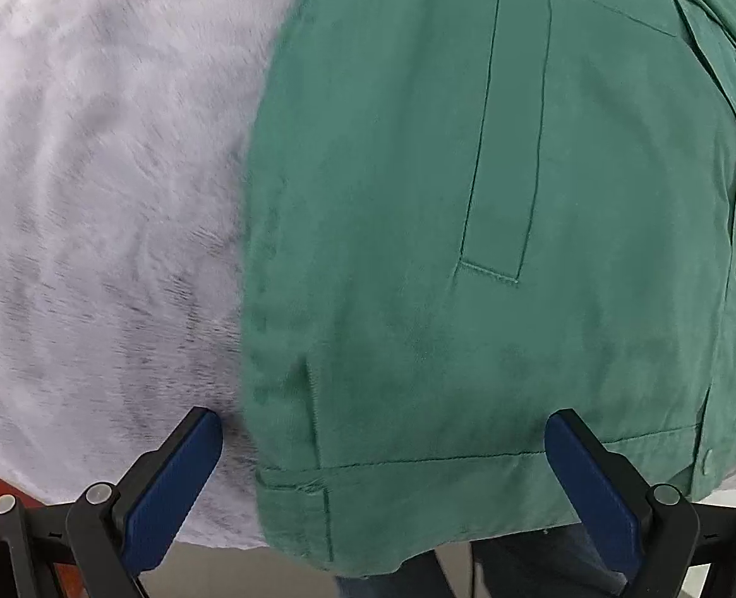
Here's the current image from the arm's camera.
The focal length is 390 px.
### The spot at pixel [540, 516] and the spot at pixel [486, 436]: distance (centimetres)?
They're about 5.1 cm apart.

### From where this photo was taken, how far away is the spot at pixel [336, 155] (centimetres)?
The depth is 10.7 cm.

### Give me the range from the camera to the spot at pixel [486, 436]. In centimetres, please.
Approximately 13.7 cm.

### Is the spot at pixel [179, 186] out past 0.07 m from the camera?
yes

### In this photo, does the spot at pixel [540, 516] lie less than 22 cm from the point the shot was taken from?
yes

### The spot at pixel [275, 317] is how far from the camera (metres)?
Roughly 0.108 m from the viewpoint.

